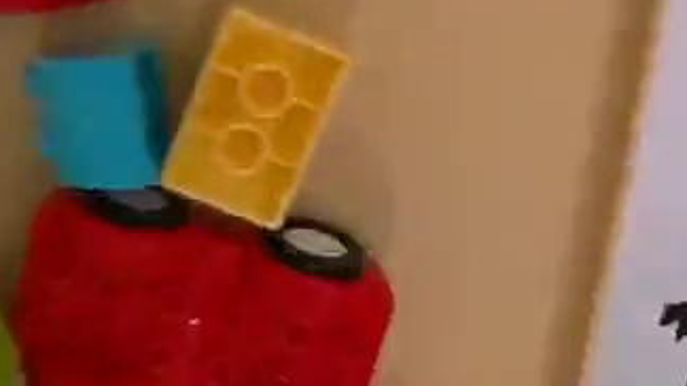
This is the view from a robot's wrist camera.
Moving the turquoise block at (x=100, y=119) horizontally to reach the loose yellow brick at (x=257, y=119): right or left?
right
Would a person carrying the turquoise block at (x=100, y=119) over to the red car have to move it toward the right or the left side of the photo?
right
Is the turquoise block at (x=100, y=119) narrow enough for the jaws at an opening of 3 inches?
yep
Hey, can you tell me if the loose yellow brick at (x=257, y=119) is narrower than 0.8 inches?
nope
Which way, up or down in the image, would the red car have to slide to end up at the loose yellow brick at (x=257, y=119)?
up
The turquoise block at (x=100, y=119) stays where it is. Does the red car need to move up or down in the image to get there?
up
